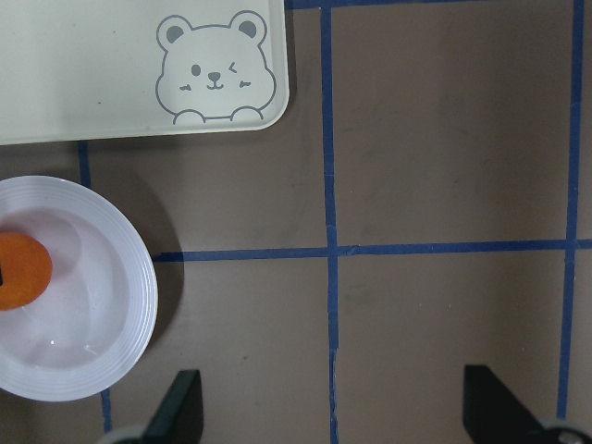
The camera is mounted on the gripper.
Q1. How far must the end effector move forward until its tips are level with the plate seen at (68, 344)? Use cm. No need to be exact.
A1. 27

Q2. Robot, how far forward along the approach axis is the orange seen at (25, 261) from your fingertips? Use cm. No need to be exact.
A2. 22

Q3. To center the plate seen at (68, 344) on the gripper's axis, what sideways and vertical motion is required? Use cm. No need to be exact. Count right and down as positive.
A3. -25, 9

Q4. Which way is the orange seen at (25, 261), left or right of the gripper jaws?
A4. left

